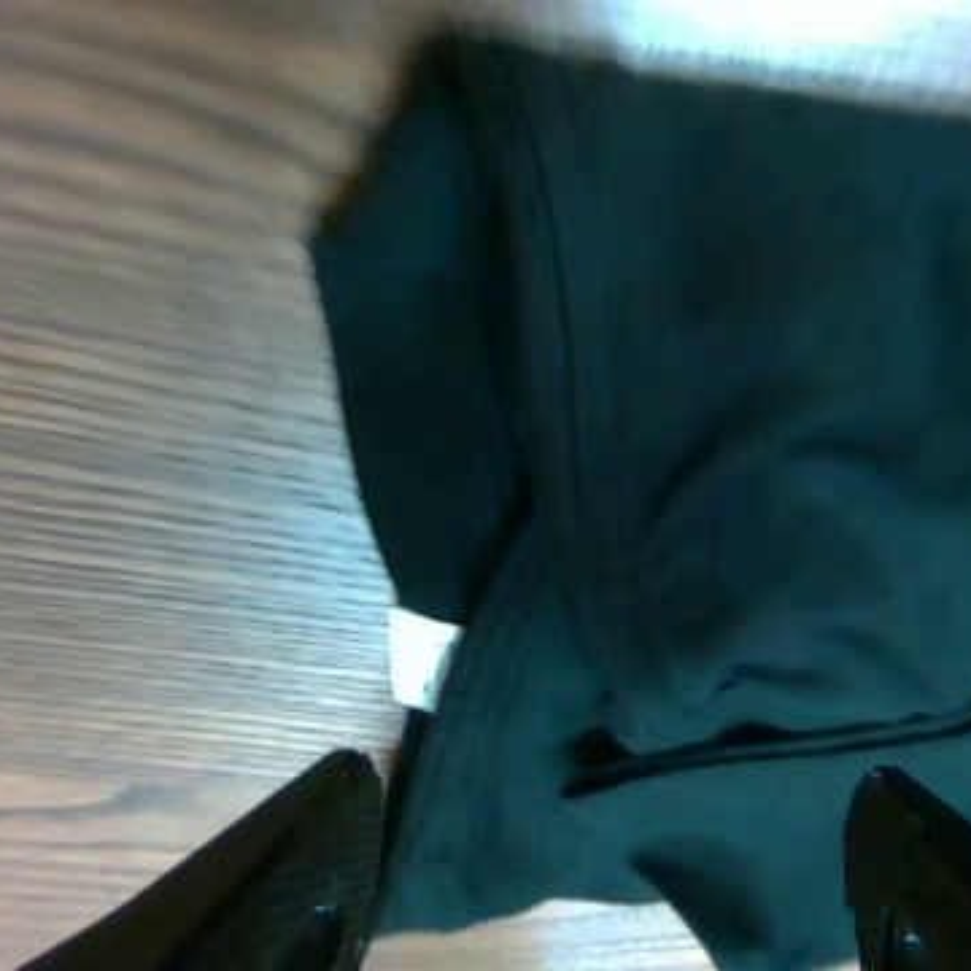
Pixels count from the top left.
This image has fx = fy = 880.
Is my end effector aligned on the black cloth at <915, 432> inside 1 in? no
Checking: how far is the black cloth at <915, 432> from my camera right now, in inches? Digits only. 6.3
